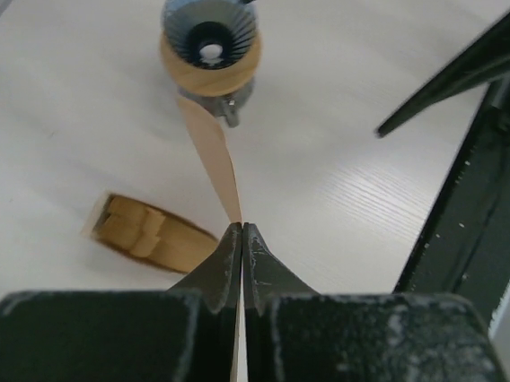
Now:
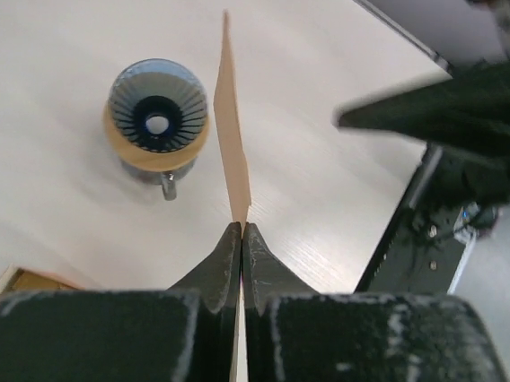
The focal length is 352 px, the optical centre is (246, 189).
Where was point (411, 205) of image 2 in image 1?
[496, 105]
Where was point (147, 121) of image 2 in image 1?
[201, 50]
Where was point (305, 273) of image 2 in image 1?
[379, 188]
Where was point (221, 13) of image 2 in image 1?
out of view
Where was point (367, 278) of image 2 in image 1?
[449, 186]
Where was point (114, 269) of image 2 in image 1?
[191, 199]
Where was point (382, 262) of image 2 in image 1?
[465, 169]
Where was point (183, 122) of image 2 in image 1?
[235, 45]
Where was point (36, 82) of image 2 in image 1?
[96, 37]
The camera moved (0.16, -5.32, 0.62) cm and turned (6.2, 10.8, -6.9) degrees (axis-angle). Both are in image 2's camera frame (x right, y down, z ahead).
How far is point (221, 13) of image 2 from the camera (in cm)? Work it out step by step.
In image 1: out of view, so can't triangulate
Depth by eye ~ 58.7 cm
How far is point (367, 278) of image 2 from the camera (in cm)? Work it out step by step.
In image 1: (449, 186)
Lens distortion: small
Corrected for the turn = (449, 186) rotated by (-6.2, -10.8, 6.9) degrees = (367, 242)
Shift in y = 242 - 278 = -36 px
Pixels from centre = 242 - 189 = 53 px
Depth = (focal length * move down - pixels from centre * move ahead) / shift = (352 * (-5.32) - 53 * 0.62) / (-36) = (-1872.64 - 32.86) / (-36) = -1905.5 / (-36) = 52.9 cm
